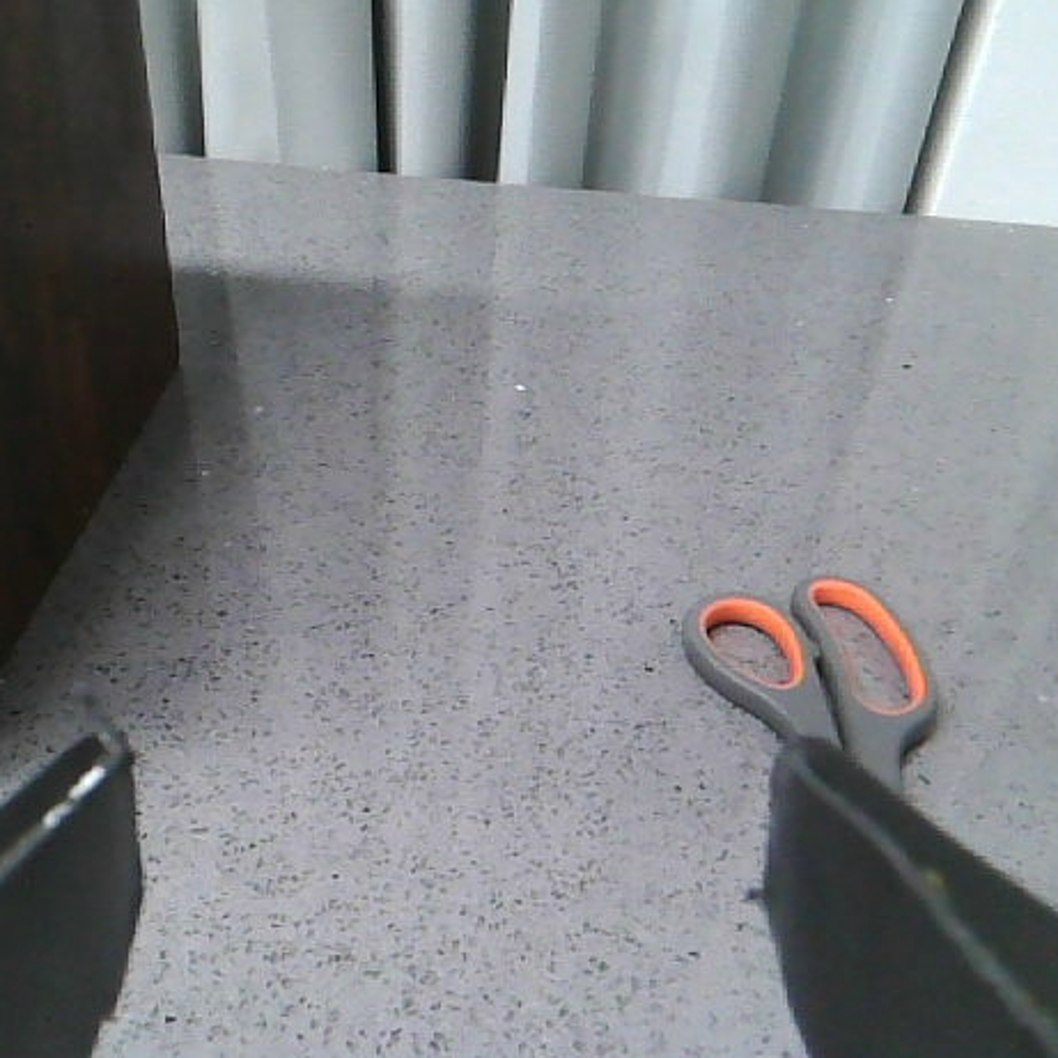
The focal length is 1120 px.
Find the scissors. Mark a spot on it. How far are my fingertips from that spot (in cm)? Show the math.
Where the fingertips would meet: at (474, 811), depth: about 11.7 cm
Scissors: at (818, 701), depth: about 35.6 cm
Forward = object depth - fingertip depth = 35.6 - 11.7 = 23.9 cm
Right of the fingertips: about 11.0 cm
Down from the fingertips: about 3.0 cm
Distance = sqrt(forward^2 + right^2 + down^2) = sqrt(23.9^2 + 11.0^2 + 3.0^2) = 26.5 cm
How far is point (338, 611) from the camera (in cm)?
39.3
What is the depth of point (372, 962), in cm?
29.0
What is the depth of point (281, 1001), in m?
0.281
